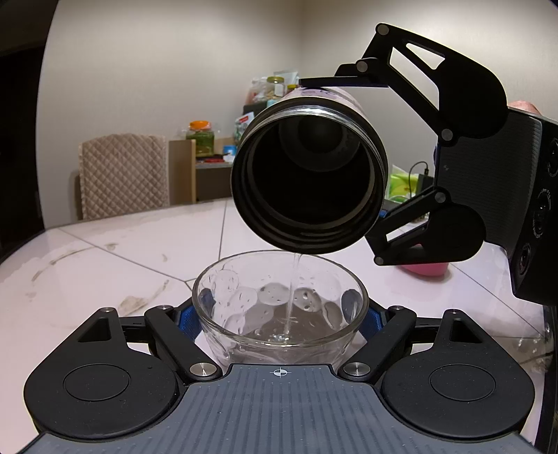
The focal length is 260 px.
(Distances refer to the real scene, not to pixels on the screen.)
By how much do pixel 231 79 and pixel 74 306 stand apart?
1.396m

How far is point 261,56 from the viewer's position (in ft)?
4.302

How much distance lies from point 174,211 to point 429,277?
49.2cm

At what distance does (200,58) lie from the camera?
1.118 metres

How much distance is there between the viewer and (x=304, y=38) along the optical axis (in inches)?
55.13

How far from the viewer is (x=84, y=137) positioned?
0.915 m

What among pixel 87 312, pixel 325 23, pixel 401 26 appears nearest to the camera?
pixel 87 312

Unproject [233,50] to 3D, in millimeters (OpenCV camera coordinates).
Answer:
(-243, -998, 1201)

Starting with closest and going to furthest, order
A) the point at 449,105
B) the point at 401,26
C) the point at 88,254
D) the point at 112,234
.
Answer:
the point at 449,105
the point at 88,254
the point at 112,234
the point at 401,26

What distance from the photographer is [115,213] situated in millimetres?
984

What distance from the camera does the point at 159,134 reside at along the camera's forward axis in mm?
1141

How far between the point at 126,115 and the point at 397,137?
1308 millimetres

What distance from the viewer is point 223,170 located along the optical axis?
1.367 meters

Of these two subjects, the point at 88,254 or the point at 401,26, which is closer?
the point at 88,254

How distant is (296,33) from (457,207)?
1.799 meters

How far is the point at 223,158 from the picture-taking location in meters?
1.175

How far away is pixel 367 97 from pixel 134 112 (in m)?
1.175

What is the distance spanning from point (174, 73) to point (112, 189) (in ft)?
2.145

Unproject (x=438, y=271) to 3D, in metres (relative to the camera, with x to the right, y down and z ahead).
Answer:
(0.221, 0.058, 0.301)

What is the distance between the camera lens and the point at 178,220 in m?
0.471

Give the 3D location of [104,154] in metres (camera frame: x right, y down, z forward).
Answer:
(-0.734, -0.315, 0.906)

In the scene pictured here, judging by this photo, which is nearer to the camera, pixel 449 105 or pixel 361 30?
pixel 449 105
